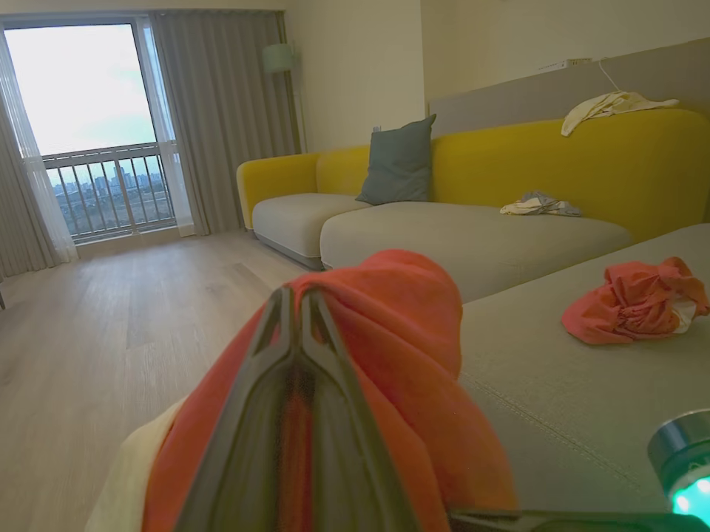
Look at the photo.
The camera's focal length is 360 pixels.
How much distance separates the camera from the spot at pixel 124,240? Reply in plain English.
As far as I can tell, the spot at pixel 124,240 is 3.05 m from the camera.
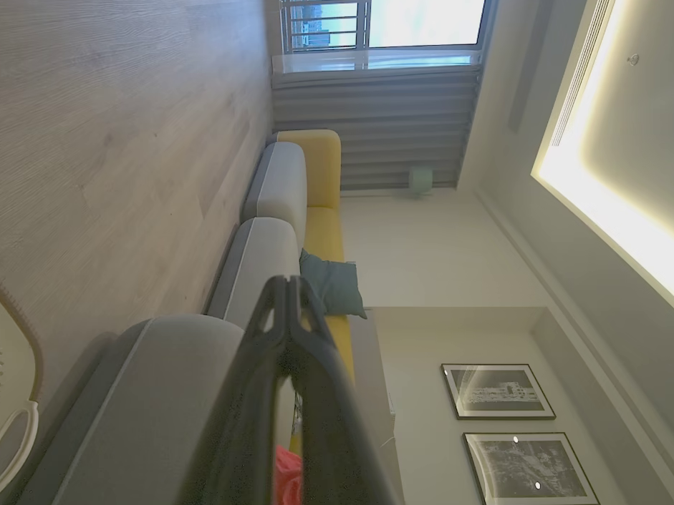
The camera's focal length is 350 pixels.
How much distance separates the camera from the spot at pixel 92,233? Reply in plain English.
As far as I can tell, the spot at pixel 92,233 is 0.70 m from the camera.
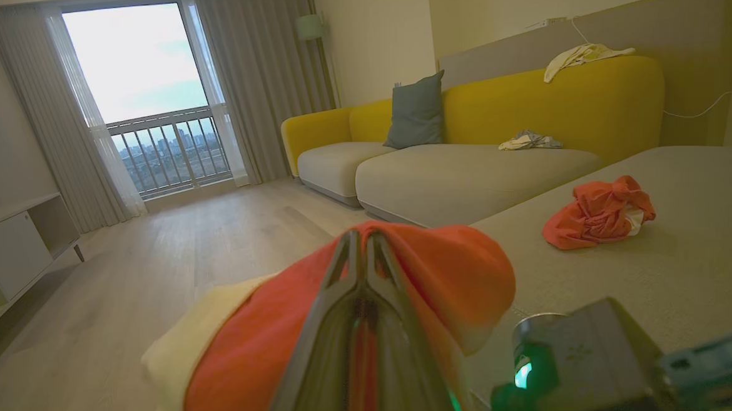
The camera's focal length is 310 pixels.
How much distance separates the camera from the spot at pixel 300,207? Reply in plain English.
As far as I can tell, the spot at pixel 300,207 is 2.32 m from the camera.
